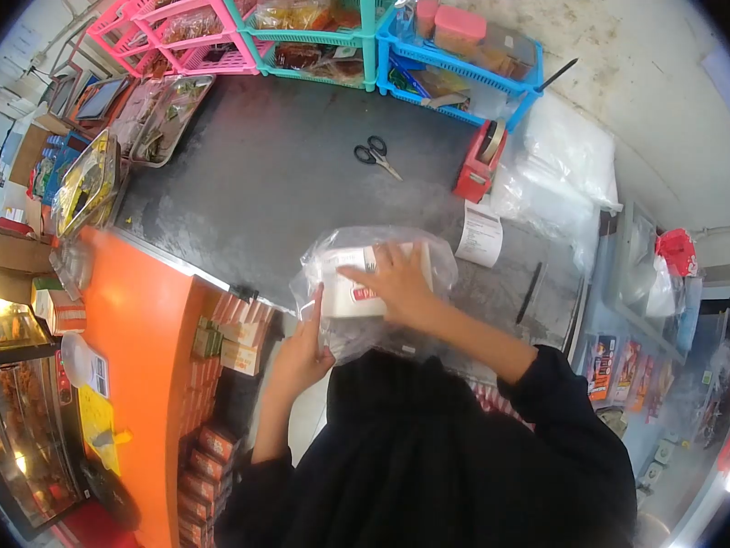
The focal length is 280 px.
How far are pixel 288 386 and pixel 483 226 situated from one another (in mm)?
425

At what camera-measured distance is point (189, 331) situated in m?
0.555

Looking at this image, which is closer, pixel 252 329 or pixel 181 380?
pixel 181 380

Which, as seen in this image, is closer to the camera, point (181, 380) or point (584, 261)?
point (584, 261)

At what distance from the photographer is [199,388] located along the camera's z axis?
93.5 centimetres

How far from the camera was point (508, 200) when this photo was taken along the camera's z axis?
1.629 feet

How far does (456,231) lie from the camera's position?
0.527 meters

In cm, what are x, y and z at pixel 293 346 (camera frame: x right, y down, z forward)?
(-9.2, 9.4, 34.7)

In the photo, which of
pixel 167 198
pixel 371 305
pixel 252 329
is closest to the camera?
pixel 371 305

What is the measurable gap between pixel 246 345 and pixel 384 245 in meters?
0.879

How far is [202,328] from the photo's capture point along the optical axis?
95.5 centimetres

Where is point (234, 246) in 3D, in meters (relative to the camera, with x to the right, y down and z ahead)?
(-0.269, -0.058, 0.531)

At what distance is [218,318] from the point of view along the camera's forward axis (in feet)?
2.505

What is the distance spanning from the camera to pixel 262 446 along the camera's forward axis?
1.039 ft

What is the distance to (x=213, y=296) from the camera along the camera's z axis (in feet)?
2.194

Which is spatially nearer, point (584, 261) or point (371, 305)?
point (371, 305)

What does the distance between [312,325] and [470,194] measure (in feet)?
1.232

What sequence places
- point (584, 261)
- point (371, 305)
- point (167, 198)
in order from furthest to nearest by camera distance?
point (167, 198) → point (584, 261) → point (371, 305)

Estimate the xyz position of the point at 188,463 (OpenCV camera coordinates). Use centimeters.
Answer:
(-82.3, 88.0, 88.9)

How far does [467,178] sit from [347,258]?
0.264m

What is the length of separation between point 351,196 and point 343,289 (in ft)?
0.640

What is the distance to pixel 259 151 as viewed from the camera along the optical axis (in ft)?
1.778

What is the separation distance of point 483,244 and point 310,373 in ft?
1.195
